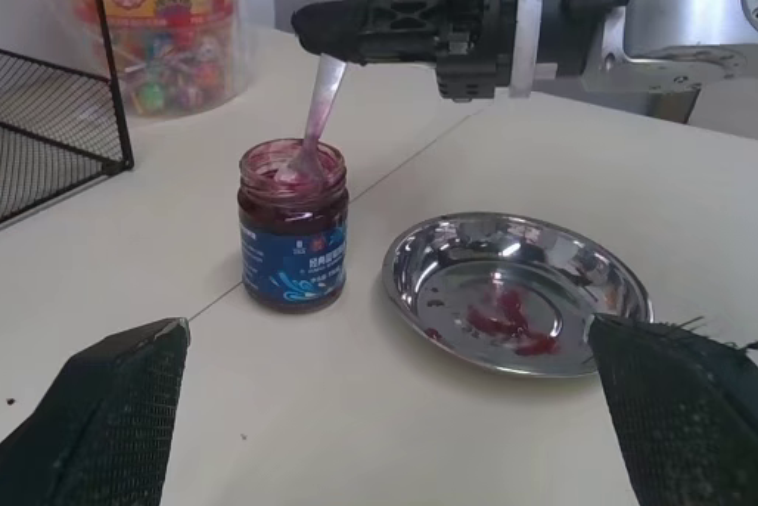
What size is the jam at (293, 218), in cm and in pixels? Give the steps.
Real size ≈ 9.2 cm
Edges: (293, 140), (293, 312)
Apparent size = 312 - 140 = 172 px
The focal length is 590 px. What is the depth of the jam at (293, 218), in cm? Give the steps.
Distance from the camera = focal length × real size / apparent size = 590 × 9.2 / 172 = 31.6 cm
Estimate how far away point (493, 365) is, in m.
0.27
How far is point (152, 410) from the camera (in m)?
0.08
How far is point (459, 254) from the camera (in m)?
0.36
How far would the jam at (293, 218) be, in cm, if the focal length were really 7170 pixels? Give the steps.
Distance from the camera = focal length × real size / apparent size = 7170 × 9.2 / 172 = 383.5 cm
